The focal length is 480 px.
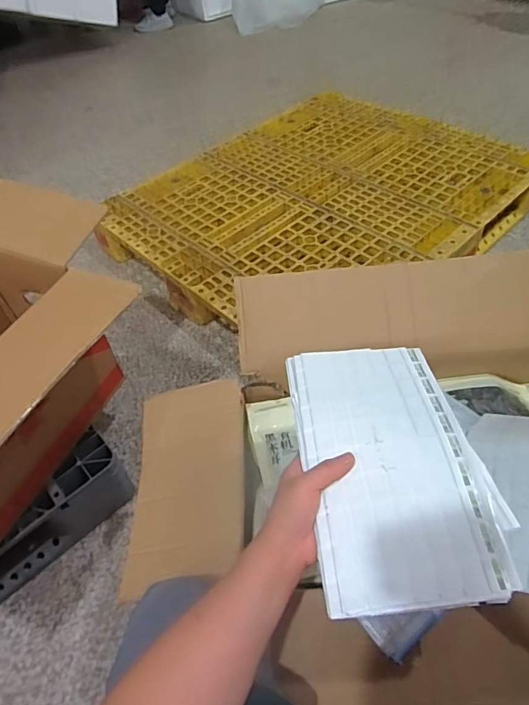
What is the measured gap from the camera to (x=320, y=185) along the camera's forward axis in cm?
160.4

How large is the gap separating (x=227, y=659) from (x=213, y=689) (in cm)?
2.2

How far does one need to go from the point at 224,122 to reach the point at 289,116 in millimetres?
511

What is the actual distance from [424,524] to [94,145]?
2.414 m

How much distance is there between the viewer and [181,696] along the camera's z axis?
14.96 inches

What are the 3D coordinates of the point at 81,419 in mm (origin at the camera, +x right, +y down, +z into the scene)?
(-371, 135, 992)

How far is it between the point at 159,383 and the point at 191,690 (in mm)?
949

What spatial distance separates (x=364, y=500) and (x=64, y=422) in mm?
675

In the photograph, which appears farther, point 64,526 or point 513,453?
point 64,526

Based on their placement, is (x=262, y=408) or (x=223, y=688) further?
(x=262, y=408)

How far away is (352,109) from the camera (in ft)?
6.528

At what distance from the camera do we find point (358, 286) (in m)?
0.741

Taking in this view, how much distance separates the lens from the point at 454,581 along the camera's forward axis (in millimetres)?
414

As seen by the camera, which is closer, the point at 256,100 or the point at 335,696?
the point at 335,696

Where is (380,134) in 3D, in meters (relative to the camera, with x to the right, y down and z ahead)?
(0.450, -0.845, 1.822)

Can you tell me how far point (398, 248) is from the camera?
52.85 inches

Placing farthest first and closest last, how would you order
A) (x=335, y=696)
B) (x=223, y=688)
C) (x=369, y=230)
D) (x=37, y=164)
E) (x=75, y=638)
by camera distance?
(x=37, y=164)
(x=369, y=230)
(x=75, y=638)
(x=335, y=696)
(x=223, y=688)

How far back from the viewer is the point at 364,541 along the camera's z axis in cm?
44.5

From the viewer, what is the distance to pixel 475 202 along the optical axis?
148.7cm

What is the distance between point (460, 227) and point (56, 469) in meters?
1.228

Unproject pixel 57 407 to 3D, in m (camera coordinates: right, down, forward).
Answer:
(-0.387, 0.100, 0.912)

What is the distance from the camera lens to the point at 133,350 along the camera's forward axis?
137.6cm

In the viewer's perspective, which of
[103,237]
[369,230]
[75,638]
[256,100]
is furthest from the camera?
[256,100]
